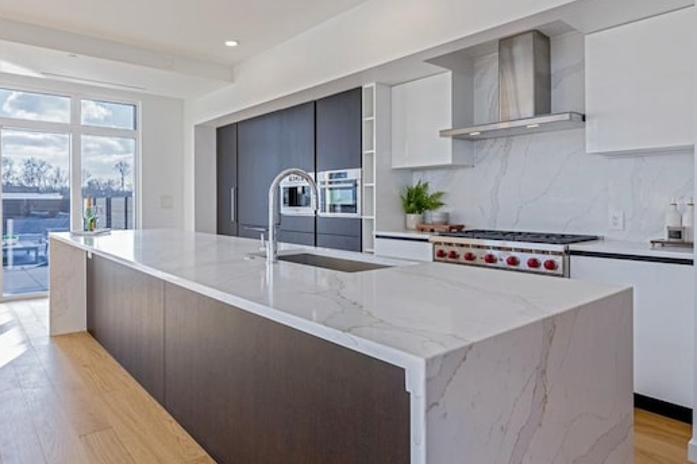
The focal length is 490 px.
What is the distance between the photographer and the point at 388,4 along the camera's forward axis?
348 cm

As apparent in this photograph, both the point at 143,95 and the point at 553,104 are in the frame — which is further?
the point at 143,95

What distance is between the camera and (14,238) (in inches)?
212

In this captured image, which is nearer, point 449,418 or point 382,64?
point 449,418

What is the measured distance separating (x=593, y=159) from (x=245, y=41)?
3155mm

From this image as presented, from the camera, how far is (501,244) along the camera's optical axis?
3.09 m

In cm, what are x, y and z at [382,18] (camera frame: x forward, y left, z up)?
(353, -25, 155)

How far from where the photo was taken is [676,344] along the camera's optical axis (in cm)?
253

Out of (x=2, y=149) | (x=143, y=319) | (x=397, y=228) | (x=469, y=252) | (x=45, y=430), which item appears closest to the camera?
(x=45, y=430)

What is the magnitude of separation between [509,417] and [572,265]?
1.98m

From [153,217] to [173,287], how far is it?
444 centimetres

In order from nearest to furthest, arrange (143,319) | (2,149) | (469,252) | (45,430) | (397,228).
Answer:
(45,430) → (143,319) → (469,252) → (397,228) → (2,149)

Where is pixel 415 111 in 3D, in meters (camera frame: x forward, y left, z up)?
(3.98, -0.54, 0.98)

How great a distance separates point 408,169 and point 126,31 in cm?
277

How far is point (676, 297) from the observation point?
2488 millimetres

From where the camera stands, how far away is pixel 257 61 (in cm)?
495

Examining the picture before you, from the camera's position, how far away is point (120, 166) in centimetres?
611

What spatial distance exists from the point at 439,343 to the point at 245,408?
1.06 metres

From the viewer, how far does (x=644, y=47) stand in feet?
9.03

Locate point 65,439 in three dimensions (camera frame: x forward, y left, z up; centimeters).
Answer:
(217, 129, -94)

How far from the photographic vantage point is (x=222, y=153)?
641cm

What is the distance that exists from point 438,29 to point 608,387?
8.05ft
